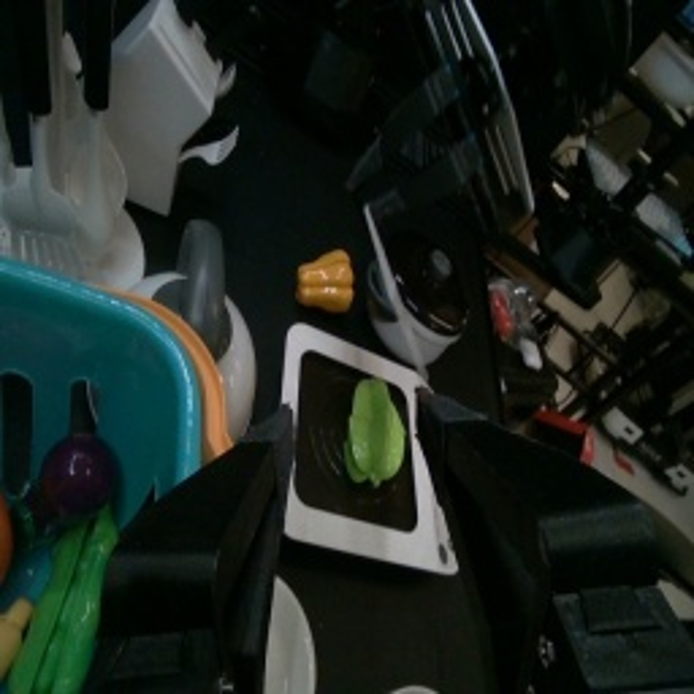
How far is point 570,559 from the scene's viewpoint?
7.1 cm

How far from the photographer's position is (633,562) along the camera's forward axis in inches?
2.81

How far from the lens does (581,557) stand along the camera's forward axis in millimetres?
71

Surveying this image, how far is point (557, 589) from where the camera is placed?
71mm
